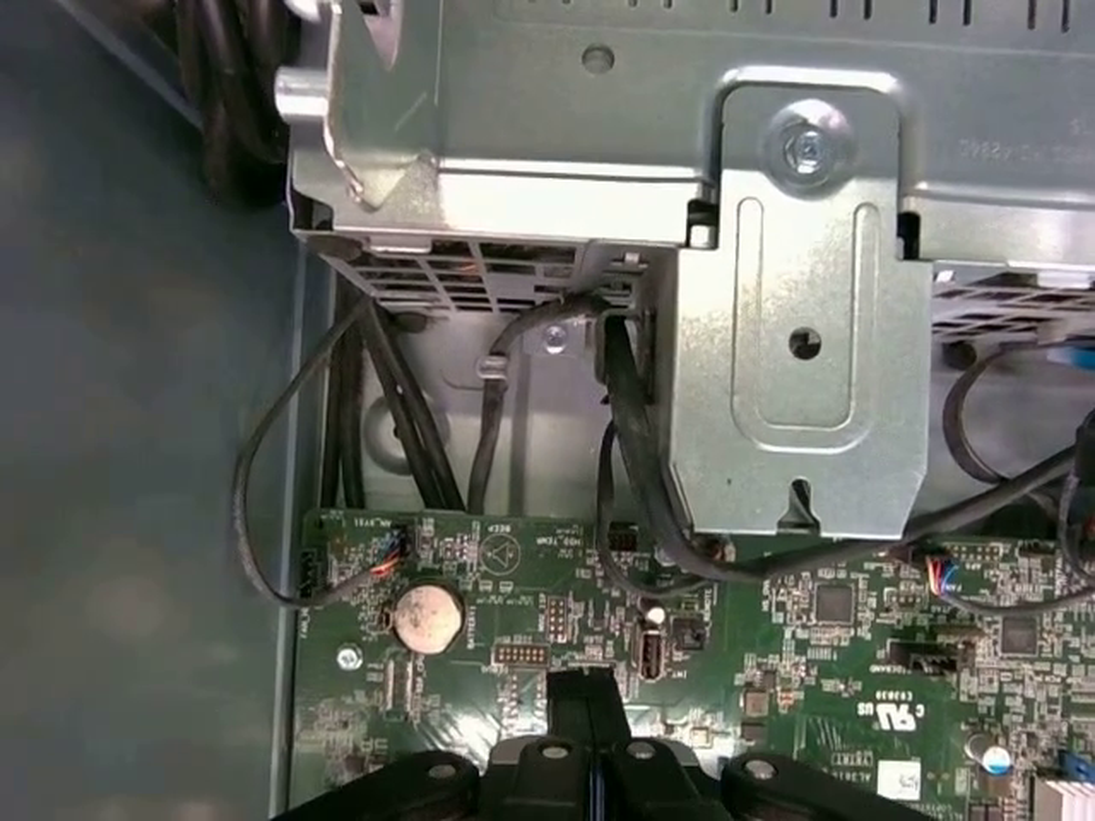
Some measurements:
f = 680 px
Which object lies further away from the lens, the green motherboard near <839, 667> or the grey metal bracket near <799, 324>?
the green motherboard
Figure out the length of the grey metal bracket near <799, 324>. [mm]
78 millimetres
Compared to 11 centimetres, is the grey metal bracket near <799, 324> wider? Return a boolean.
false
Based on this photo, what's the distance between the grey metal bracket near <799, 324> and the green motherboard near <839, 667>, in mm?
131 millimetres
